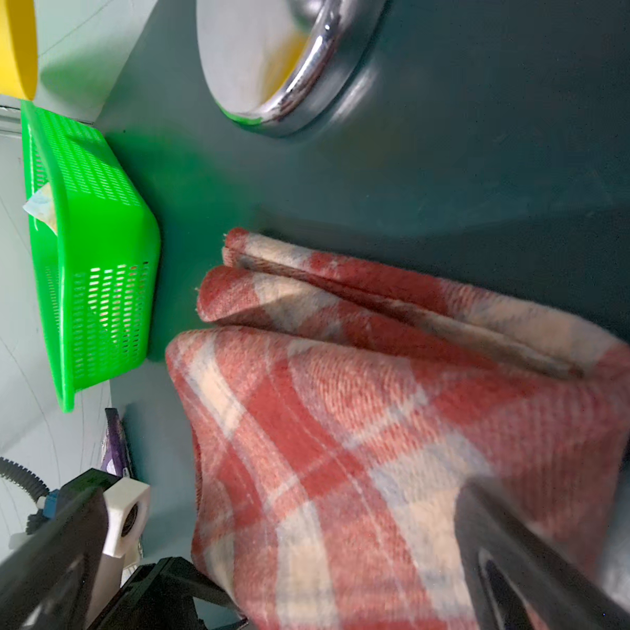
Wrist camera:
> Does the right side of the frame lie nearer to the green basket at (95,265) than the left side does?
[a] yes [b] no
[b] no
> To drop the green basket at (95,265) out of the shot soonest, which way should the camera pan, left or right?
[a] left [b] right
[b] right
